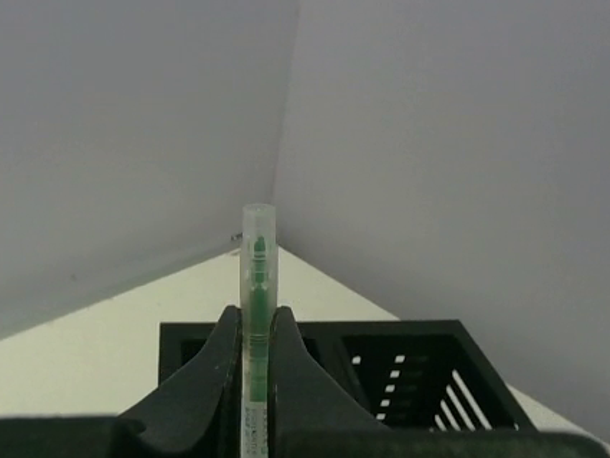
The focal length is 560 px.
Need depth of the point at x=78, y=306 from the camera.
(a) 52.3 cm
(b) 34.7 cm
a

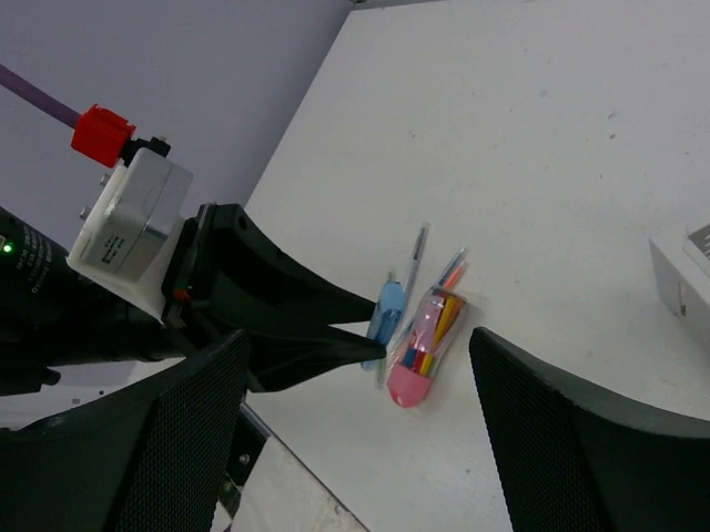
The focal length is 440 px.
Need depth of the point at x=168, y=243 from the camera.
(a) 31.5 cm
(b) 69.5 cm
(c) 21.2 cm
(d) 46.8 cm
c

